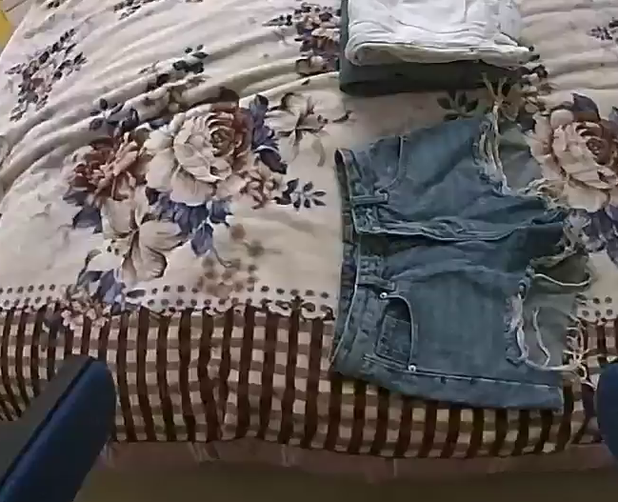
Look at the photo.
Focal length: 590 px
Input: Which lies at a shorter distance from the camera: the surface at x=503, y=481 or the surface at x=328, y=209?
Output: The surface at x=328, y=209
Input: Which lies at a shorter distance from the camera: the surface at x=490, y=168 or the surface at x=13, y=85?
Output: The surface at x=490, y=168
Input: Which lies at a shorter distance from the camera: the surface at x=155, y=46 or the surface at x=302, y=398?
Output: The surface at x=302, y=398
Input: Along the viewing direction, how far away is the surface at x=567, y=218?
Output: 765 mm
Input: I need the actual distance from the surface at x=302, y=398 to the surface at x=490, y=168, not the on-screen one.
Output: 418 mm
